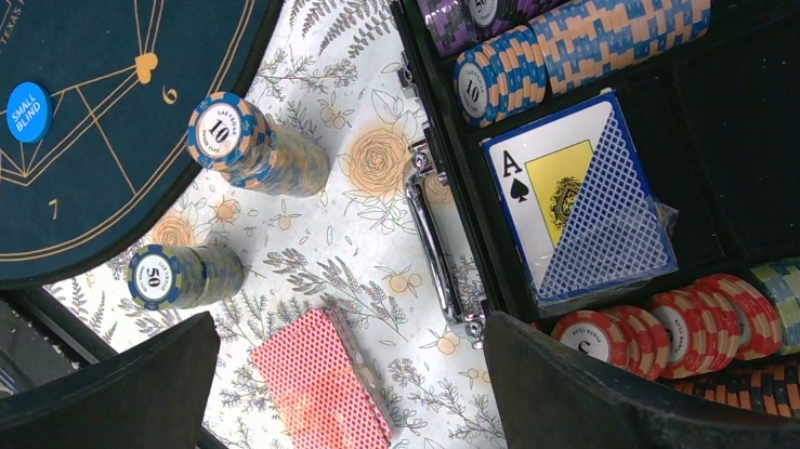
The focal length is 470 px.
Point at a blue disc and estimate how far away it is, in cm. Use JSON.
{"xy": [30, 116], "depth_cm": 39.2}
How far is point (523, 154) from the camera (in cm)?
23.8
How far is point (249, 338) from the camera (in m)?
0.334
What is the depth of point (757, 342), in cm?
19.5
